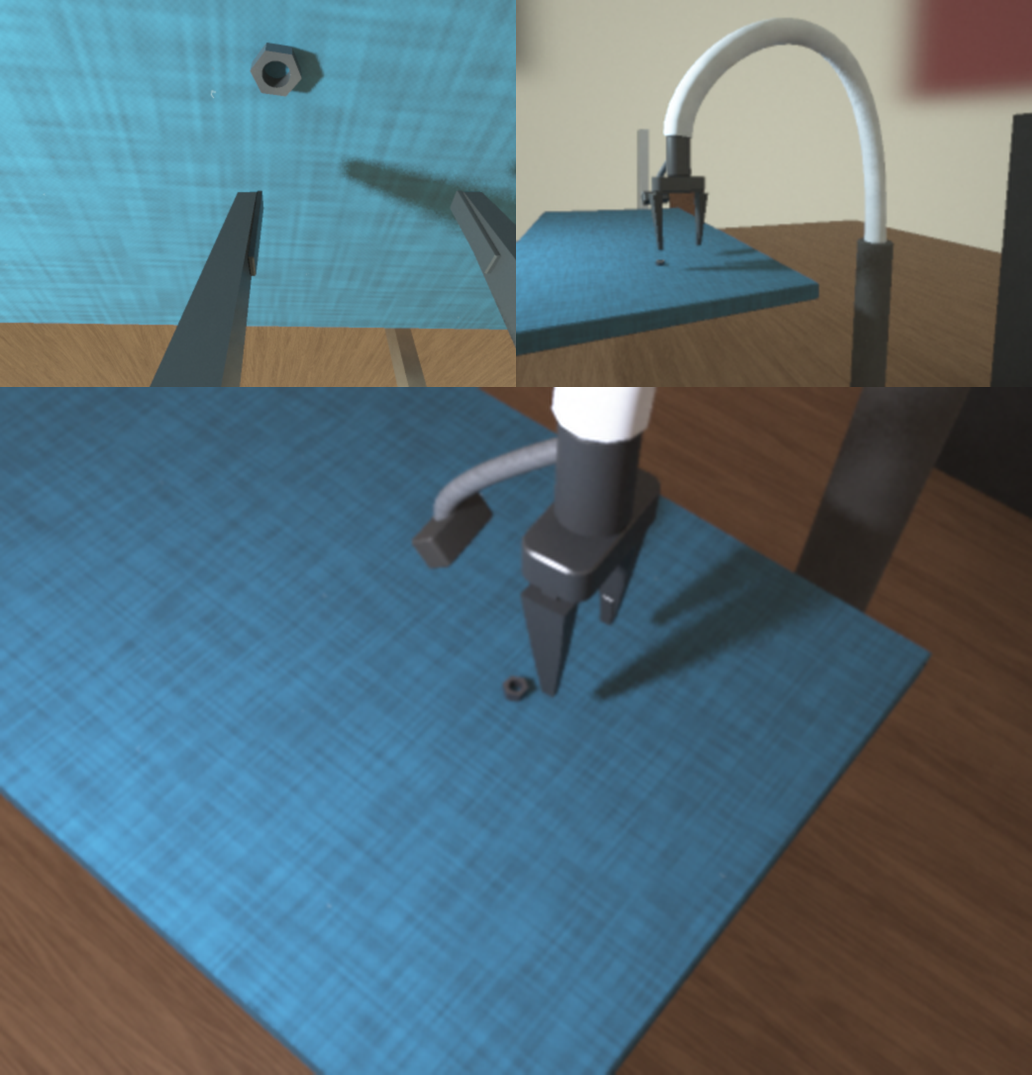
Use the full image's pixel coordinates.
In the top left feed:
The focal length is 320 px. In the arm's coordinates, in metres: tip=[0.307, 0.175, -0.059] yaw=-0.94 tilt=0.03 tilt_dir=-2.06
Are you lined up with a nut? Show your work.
Nut: pixel (272, 82)
Where the gripper would land: (344, 137)
Offset right in the picture ~ -0.030 m
Offset up in the picture ~ 0.028 m
Picture right, in the arm's axes = (cos(yaw), sin(yaw)) = (cos(-0.94), sin(-0.94)) = (0.590, -0.808)
Picture up, in the arm's axes = (-sin(yaw), cos(yaw)) = (0.808, 0.590)
Move = offset right * picture right + offset up * picture up = -0.030 * (0.590, -0.808) + 0.028 * (0.808, 0.590) = (0.005, 0.041) m
Goal = tip + move = (0.307, 0.175) + (0.005, 0.041) = (0.312, 0.216) m
Distance to move = sqrt(0.005**2 + 0.041**2) = 0.041 m
Lined up (within 0.02 m)? 0.041 >= 0.02, so no
